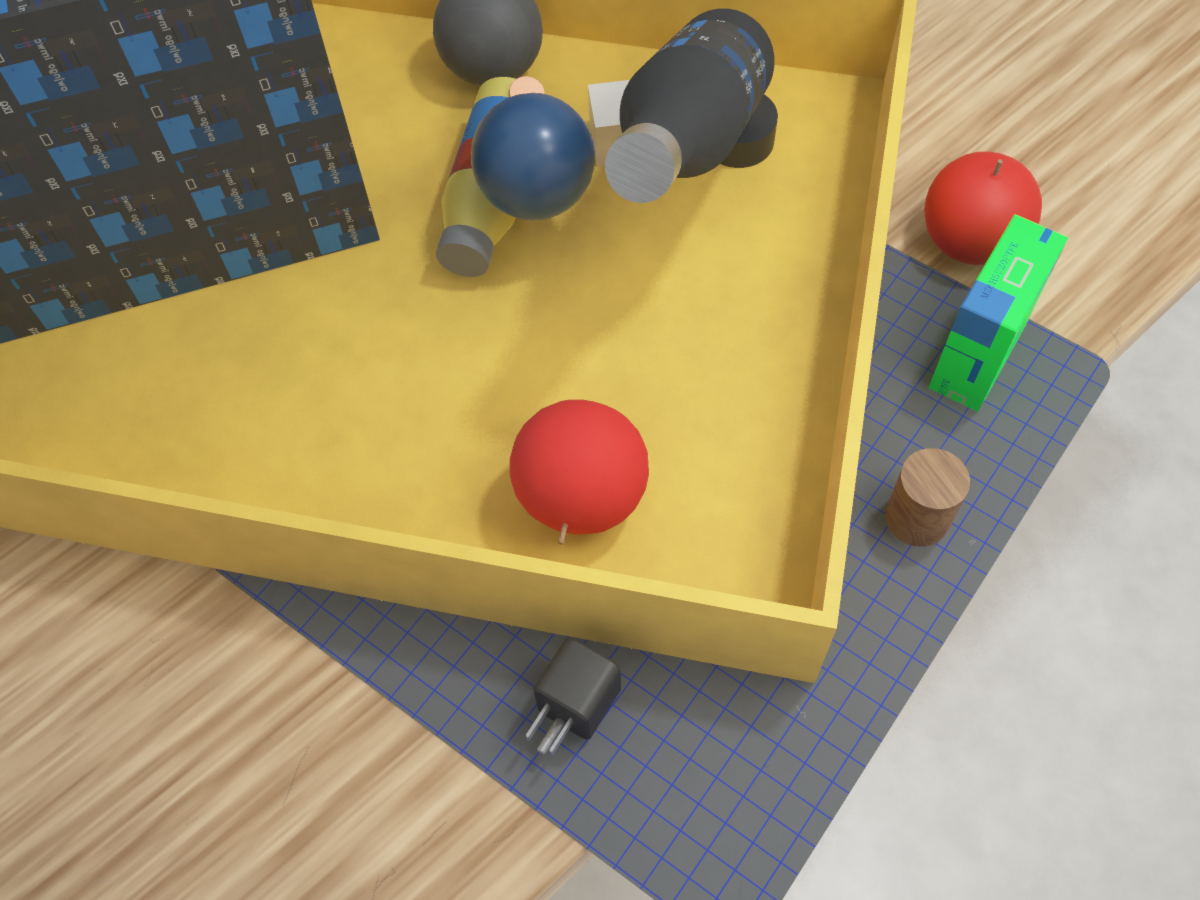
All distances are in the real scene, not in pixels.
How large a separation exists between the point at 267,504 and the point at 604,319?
0.683 ft

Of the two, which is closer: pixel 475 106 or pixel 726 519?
pixel 726 519

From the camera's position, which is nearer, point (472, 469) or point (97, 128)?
point (97, 128)

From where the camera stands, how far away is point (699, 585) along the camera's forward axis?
2.053 ft

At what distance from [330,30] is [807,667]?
1.687 ft

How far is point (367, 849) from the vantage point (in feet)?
1.879

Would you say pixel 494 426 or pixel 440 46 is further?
pixel 440 46

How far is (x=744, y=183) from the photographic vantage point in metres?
0.746

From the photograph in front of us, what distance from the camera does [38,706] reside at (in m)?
0.608

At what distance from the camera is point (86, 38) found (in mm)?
555

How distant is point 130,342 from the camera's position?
703mm

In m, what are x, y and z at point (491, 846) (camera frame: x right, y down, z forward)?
(-0.049, 0.180, 0.572)

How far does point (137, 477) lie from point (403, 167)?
0.243 metres

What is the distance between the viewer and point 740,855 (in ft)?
1.859

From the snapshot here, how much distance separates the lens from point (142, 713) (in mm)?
605

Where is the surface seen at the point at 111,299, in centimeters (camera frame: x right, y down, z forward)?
(-27.3, -8.4, 70.2)

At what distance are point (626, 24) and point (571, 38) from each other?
40 mm
